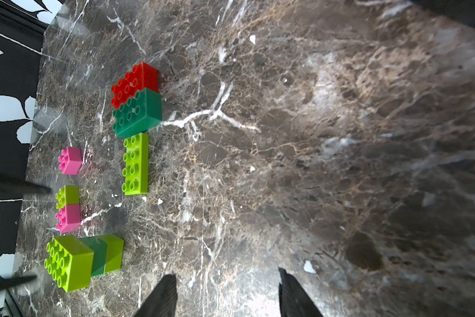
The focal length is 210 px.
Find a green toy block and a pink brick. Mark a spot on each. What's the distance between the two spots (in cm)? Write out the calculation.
Green toy block: pixel (138, 115), depth ≈ 21.9 cm
Pink brick: pixel (71, 159), depth ≈ 33.9 cm
Gap in the image plane ≈ 16.7 cm
Depth gap = 33.9 - 21.9 = 12.0 cm
Total distance = sqrt(gap in the image plane^2 + depth gap^2) = sqrt(16.7^2 + 12.0^2) = 20.6 cm
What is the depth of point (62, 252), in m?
0.20
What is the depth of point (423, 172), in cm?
9.8
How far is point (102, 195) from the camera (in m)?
0.29
